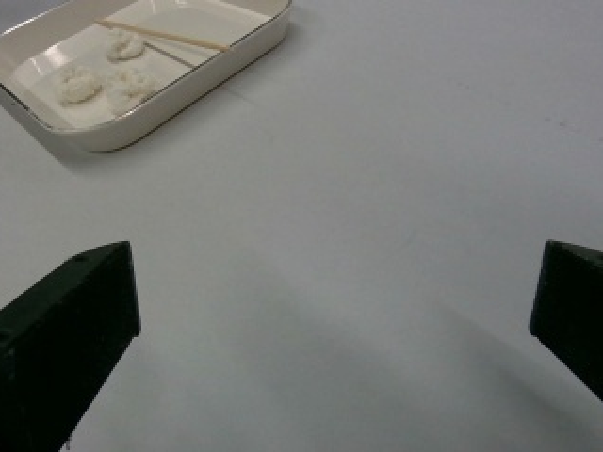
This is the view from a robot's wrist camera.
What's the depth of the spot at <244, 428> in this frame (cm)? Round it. About 11 cm.
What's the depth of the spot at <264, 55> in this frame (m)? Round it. About 0.22 m.
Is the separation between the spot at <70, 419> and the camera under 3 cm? No.
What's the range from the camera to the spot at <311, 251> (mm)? About 140 mm.
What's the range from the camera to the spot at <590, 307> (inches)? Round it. About 3 in.
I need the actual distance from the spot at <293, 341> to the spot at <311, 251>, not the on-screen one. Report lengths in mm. About 33 mm.
